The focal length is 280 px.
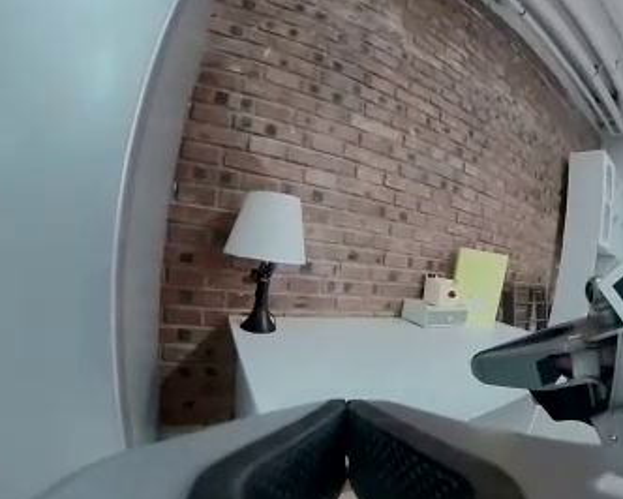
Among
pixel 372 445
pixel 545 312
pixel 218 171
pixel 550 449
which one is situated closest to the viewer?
pixel 550 449

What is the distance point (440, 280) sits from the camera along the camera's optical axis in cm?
102.6

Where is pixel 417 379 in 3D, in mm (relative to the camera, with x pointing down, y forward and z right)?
(270, 523, 216)

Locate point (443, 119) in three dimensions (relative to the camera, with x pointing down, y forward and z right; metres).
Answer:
(-0.552, 1.049, 0.537)

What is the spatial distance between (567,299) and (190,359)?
2.110 metres

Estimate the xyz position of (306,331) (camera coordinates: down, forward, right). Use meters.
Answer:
(0.227, 0.768, -0.015)

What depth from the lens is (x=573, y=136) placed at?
1.591m

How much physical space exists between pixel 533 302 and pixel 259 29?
6.419ft

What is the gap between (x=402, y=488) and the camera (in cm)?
6.7

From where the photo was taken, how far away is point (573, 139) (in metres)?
1.591

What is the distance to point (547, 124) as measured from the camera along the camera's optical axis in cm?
140.3

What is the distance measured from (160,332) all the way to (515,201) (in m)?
1.690

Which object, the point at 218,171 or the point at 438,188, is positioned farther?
the point at 438,188

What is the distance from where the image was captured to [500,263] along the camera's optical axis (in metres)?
1.053

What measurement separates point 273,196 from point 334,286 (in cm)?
40.1

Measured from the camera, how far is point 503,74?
3.929 ft

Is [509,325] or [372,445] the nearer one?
[372,445]

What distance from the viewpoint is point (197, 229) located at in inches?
29.80

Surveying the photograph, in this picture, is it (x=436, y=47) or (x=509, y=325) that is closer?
(x=436, y=47)

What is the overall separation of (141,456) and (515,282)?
5.833 ft

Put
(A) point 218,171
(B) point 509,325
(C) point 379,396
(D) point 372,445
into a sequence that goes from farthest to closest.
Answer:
(B) point 509,325 > (A) point 218,171 > (C) point 379,396 > (D) point 372,445

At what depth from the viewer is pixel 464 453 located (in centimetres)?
5.9

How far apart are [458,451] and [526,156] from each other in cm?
181.9
